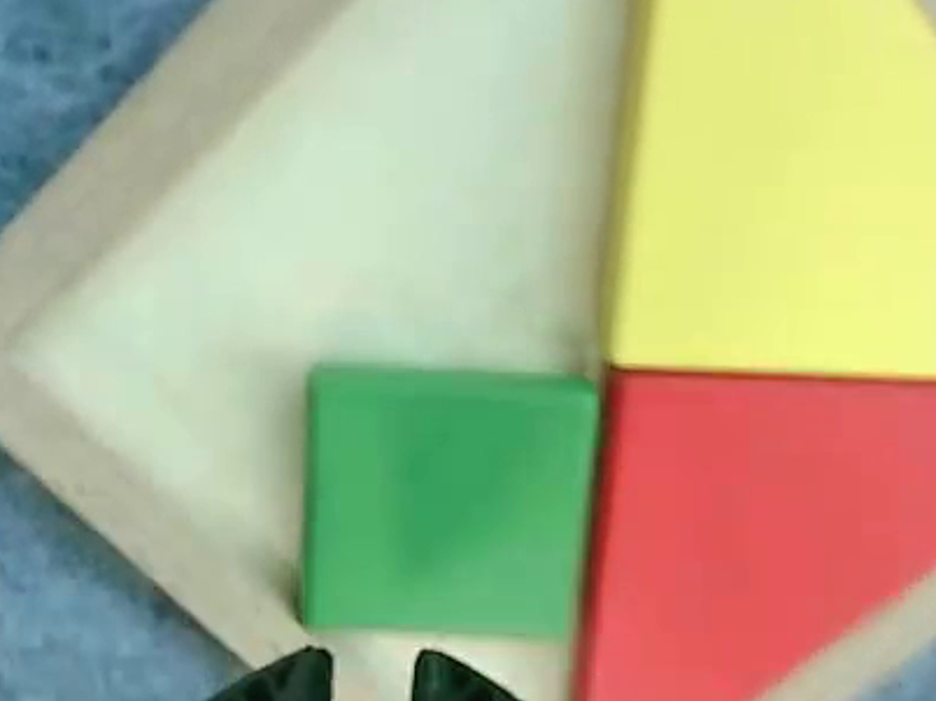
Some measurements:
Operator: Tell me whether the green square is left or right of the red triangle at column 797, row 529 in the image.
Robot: left
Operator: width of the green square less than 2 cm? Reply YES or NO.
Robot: NO
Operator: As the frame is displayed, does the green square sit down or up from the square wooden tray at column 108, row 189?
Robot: down
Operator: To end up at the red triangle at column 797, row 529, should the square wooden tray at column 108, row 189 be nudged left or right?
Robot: right
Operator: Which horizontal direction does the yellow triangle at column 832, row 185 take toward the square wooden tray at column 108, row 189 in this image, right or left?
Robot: left
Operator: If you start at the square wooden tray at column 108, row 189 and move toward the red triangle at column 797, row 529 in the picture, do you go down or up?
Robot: down
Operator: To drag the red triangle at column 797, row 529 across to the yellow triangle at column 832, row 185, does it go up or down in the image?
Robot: up
